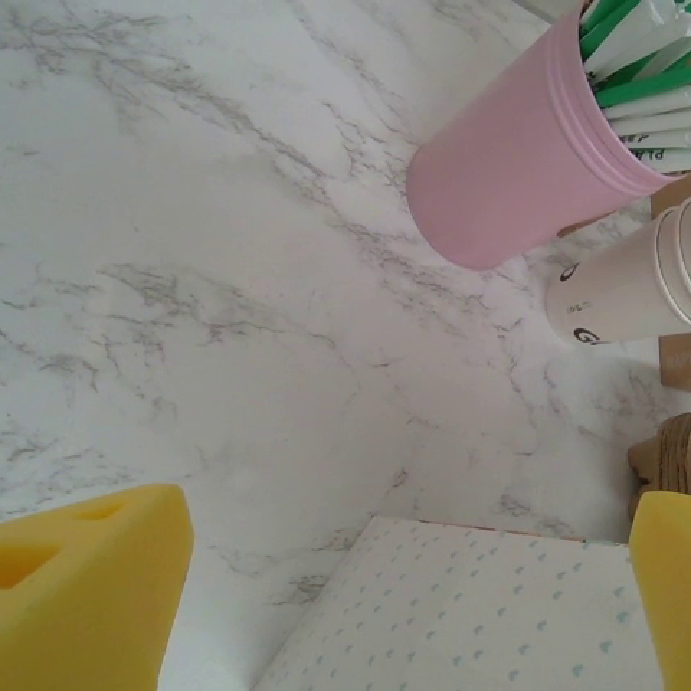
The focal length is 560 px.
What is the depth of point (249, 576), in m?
0.29
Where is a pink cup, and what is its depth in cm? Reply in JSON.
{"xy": [517, 179], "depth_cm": 32.3}
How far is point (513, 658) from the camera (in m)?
0.17
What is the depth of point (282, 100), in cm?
35.9
